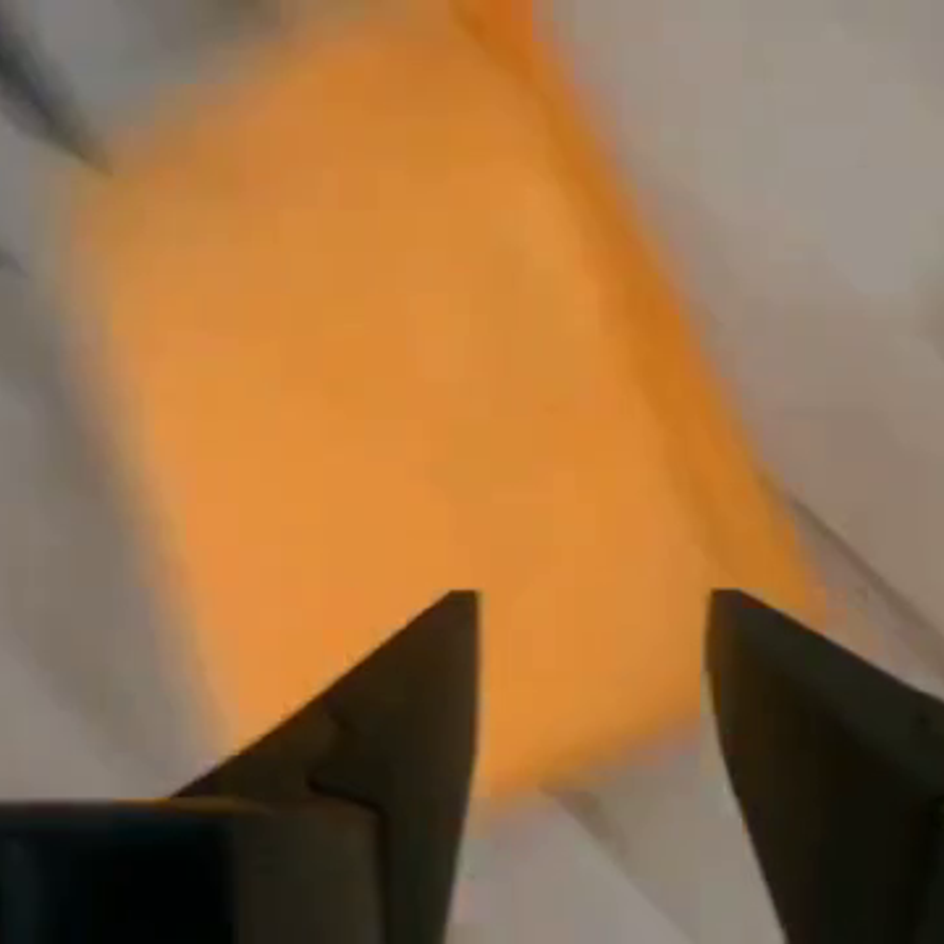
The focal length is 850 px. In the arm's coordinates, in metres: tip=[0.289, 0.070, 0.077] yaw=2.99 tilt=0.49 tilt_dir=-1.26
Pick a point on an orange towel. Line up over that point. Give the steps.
Orange towel: pixel (418, 415)
Going straight down, the gripper lands at: (665, 583)
Offset right in the image ≈ -0.064 m
Offset up in the image ≈ 0.043 m
Image right, in the arm's axes = (cos(yaw), sin(yaw)) = (cos(2.99), sin(2.99)) = (-0.989, 0.151)
Image up, in the arm's axes = (-sin(yaw), cos(yaw)) = (-0.151, -0.989)
Move = offset right · image right + offset up · image up = -0.064 · (-0.989, 0.151) + 0.043 · (-0.151, -0.989) = (0.057, -0.052) m
Goal = tip + move = (0.289, 0.070) + (0.057, -0.052) = (0.346, 0.018) m
Distance to move = √(0.057² + (-0.052)²) = 0.077 m
Lined up already (within 0.02 m)? 0.077 ≥ 0.02, so no
